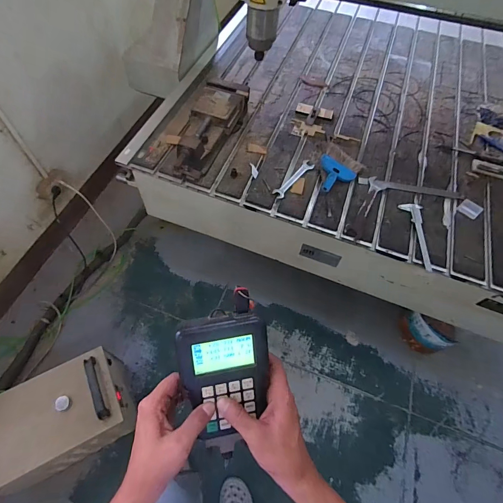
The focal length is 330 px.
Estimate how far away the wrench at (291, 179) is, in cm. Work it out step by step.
Opposite edges: (276, 197), (312, 162)
Real span across the line of sight ~ 15.9 cm
Apparent span = sqrt((312 - 276)**2 + (197 - 162)**2) = 50 px
Distance = focal length * real span / apparent span = 330 * 15.9 / 50 = 104.9 cm
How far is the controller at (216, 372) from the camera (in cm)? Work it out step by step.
Opposite edges: (222, 314), (223, 452)
Real span across the line of sight ~ 16.7 cm
Apparent span = sqrt((223 - 222)**2 + (452 - 314)**2) = 138 px
Distance = focal length * real span / apparent span = 330 * 16.7 / 138 = 39.9 cm
